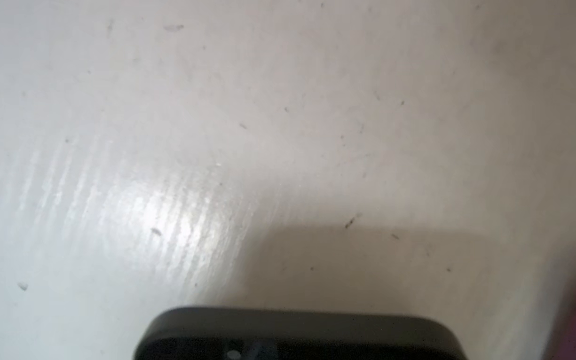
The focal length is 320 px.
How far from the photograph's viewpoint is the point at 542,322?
92 mm

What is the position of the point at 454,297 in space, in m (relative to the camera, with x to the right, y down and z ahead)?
(0.051, 0.033, 0.094)

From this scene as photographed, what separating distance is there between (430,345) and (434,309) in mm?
36

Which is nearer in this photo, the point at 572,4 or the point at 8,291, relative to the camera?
the point at 572,4

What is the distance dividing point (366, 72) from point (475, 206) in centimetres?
4.7

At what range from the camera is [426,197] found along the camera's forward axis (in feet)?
0.29

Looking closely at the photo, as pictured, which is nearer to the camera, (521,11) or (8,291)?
(521,11)

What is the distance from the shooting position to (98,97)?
92 mm

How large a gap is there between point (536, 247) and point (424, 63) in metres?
0.06

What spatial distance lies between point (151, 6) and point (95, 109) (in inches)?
1.24

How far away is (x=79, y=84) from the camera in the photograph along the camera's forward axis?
0.09 m

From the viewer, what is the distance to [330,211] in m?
0.09

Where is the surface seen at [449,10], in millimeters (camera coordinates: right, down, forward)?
(43, -42, 82)

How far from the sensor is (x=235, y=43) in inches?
3.40

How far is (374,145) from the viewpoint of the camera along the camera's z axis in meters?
0.09

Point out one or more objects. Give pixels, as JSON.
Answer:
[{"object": "black phone", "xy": [303, 334]}]

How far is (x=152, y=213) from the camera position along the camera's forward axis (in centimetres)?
9.7
